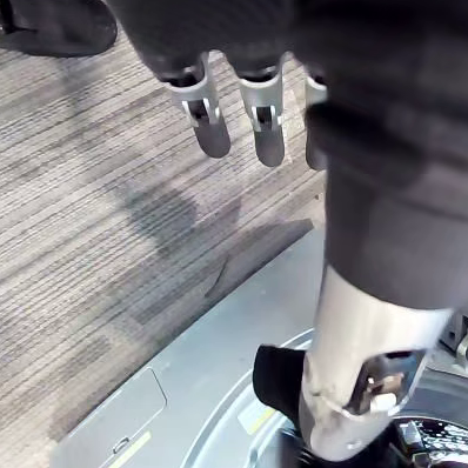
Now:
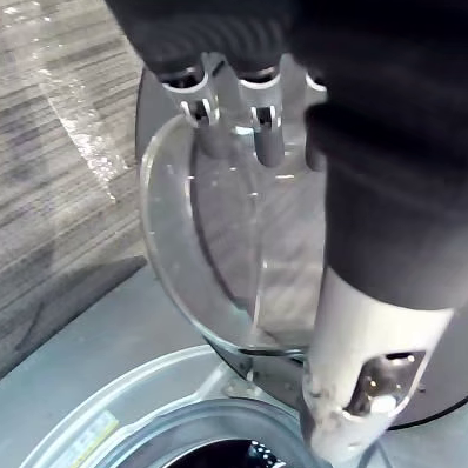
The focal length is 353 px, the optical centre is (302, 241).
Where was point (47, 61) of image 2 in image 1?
hidden
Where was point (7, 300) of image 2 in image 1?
[203, 249]
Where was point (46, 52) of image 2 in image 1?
hidden
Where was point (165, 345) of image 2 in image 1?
hidden
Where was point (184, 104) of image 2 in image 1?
on the gripper
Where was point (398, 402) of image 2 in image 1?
on the gripper
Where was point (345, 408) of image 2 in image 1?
on the gripper
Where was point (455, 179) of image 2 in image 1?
on the gripper
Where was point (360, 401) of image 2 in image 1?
on the gripper
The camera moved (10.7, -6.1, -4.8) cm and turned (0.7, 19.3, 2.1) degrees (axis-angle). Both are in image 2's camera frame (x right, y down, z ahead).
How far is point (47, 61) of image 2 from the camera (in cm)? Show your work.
Same point in image 1: hidden, so can't triangulate
Depth ≈ 53.7 cm
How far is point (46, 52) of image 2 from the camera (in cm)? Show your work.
Same point in image 1: hidden, so can't triangulate
Depth ≈ 53.3 cm
